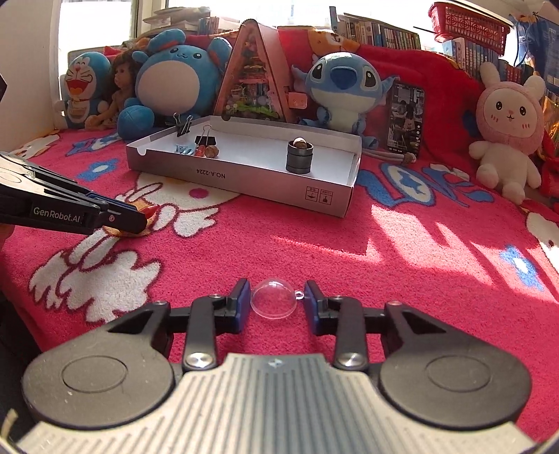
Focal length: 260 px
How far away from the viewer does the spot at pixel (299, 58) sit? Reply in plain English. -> It's about 50 centimetres away.
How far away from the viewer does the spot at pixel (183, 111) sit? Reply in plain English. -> It's about 51 centimetres away.
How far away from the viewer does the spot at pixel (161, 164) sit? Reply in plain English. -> It's about 30 centimetres away.
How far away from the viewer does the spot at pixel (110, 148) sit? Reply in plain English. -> It's about 40 centimetres away.
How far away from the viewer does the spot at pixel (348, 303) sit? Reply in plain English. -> It's about 9 centimetres away.
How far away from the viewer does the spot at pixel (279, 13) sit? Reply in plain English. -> It's about 64 centimetres away.
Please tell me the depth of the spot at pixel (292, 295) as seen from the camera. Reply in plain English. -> The spot at pixel (292, 295) sits about 17 centimetres away.
